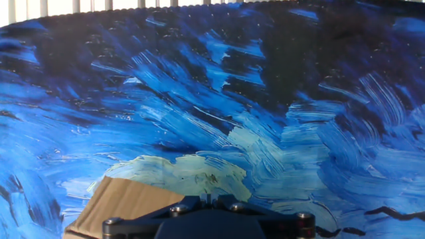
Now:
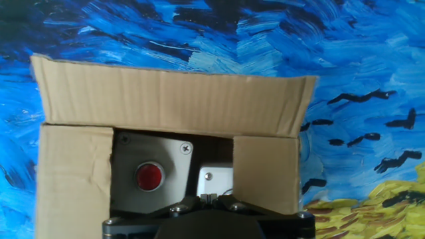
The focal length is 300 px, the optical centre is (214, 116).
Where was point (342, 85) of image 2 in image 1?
[385, 198]
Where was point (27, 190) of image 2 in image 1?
[46, 227]
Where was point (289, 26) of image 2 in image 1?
[346, 122]
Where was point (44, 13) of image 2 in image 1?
[93, 54]
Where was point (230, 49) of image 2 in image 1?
[275, 132]
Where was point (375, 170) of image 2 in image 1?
out of view
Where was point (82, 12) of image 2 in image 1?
[131, 61]
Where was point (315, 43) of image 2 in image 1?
[368, 146]
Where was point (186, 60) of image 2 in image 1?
[226, 133]
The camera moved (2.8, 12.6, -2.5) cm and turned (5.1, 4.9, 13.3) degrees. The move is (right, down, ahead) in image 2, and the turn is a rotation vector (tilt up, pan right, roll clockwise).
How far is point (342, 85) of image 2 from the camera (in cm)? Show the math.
Same point in image 1: (385, 198)
Lens distortion: small
With the camera's turn undone = (385, 198) rotated by (-5.1, -4.9, -13.3) degrees = (373, 185)
Shift in y = 185 − 85 = 100 px
Pixels from centre = 185 − 116 = 69 px
Depth = (focal length × move down − pixels from centre × move ahead) ÷ shift = (300 × 12.6 − 69 × (-2.5)) ÷ 100 = (3780 − (-172.5)) ÷ 100 = 3952.5 ÷ 100 = 39.5 cm
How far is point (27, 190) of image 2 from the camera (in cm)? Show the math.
Same point in image 1: (46, 227)
Lens distortion: small
With the camera's turn undone = (46, 227) rotated by (-5.1, -4.9, -13.3) degrees = (39, 308)
Shift in y = 308 − 190 = 118 px
Pixels from centre = 308 − 116 = 192 px
Depth = (focal length × move down − pixels from centre × move ahead) ÷ shift = (300 × 12.6 − 192 × (-2.5)) ÷ 118 = (3780 − (-480)) ÷ 118 = 4260 ÷ 118 = 36.1 cm
